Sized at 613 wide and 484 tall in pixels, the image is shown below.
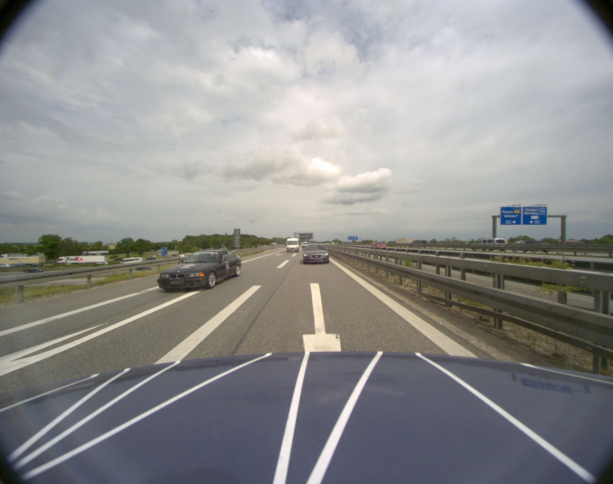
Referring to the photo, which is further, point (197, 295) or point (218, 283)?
point (218, 283)

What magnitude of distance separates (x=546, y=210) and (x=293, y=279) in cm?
6480

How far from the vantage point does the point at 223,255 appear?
29.9ft

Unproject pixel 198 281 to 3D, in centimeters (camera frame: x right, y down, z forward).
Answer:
(-361, 122, 708)

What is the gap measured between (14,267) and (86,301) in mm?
122509

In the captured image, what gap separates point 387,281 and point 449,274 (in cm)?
447

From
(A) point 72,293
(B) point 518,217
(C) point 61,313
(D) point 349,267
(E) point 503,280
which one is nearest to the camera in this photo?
(E) point 503,280

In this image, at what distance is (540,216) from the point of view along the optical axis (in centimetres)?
4669

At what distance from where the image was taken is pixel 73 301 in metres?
6.88

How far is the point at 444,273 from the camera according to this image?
4.95 metres

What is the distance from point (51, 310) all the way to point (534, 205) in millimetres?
68651

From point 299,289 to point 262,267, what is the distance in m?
7.89

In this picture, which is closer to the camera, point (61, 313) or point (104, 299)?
point (61, 313)

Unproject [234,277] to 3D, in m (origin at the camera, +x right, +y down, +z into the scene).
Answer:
(-3.28, 1.46, 9.58)

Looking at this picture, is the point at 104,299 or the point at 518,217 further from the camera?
the point at 518,217

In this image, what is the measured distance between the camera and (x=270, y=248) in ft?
159

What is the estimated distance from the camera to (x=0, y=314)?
593 centimetres

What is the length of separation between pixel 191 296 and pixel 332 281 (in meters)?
5.32

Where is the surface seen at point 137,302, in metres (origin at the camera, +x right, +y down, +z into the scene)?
(-5.15, 1.77, 6.52)

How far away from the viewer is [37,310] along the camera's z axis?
597 cm

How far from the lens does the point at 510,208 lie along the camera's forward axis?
46647 mm

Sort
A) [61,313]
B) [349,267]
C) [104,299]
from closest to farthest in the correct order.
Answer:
[61,313] → [104,299] → [349,267]

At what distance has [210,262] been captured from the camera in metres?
10.2
